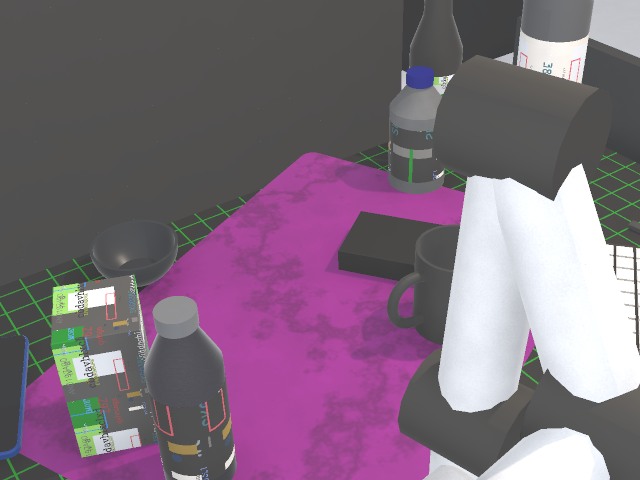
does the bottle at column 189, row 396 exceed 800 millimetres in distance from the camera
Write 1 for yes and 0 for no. 0
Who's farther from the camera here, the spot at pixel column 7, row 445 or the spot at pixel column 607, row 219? The spot at pixel column 607, row 219
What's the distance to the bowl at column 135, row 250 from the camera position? About 913 millimetres
